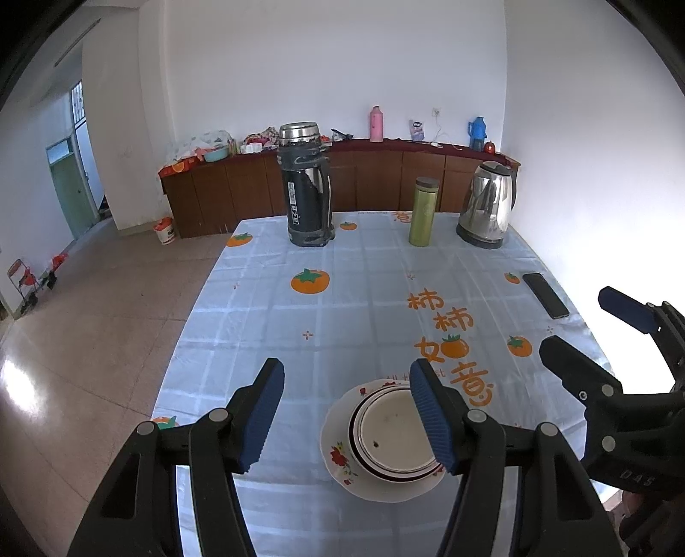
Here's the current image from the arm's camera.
Between the brown cabinet @ <377, 180> and the big dark flask @ <306, 189>, the greater distance from the camera belongs to the brown cabinet.
By my estimate, the table @ <266, 309> is 21.6 inches from the camera.
The shiny kettle @ <488, 210> is more remote from the camera than the plate @ <343, 463> by 14.5 inches.
Of the two, the spot at <184, 317> and the spot at <190, 332>, the farther is the spot at <184, 317>.
Of the two, the green bottle @ <424, 212> and the spot at <365, 326>, the one nearest the camera is the spot at <365, 326>.
The depth of the spot at <517, 449> is 2.6 inches.
The spot at <163, 200> sits 103.3 inches from the camera.
